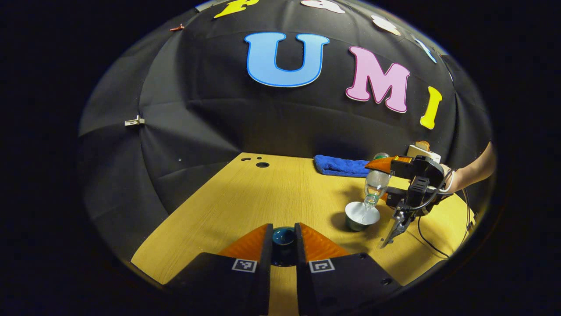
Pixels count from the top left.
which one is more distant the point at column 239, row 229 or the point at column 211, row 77 the point at column 211, row 77
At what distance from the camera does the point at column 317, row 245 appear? 0.091 meters
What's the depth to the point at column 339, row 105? 0.492 meters
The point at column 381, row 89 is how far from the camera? 0.409 meters
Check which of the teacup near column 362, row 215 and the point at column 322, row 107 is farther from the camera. the point at column 322, row 107
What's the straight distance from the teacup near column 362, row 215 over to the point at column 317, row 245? 0.203 meters
